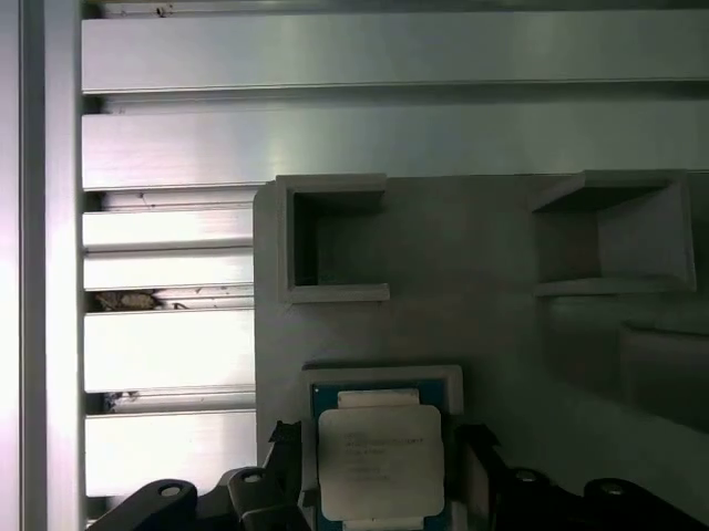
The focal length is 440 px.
Prompt: Camera distance of point (61,80)? [cm]
Response: 17.5

Prompt: I need to know which is nearer the camera, point (295,267) or point (584,260).
Response: point (295,267)

Prompt: How far back from the lens is point (500,322)? [cm]
Response: 16.9

Prompt: 10 cm: is point (37,415) farther than that from the camera? Answer yes or no.
Response: Yes.

